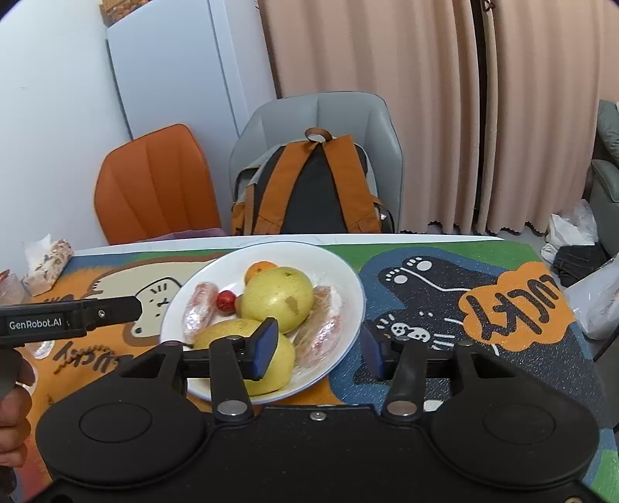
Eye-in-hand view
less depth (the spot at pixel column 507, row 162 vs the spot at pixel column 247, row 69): The spot at pixel column 247, row 69.
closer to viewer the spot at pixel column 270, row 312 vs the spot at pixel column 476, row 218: The spot at pixel column 270, row 312.
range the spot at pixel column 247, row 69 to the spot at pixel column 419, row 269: 98.1 cm.
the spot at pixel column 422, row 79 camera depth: 110.4 cm.
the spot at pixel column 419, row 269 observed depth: 34.0 cm.
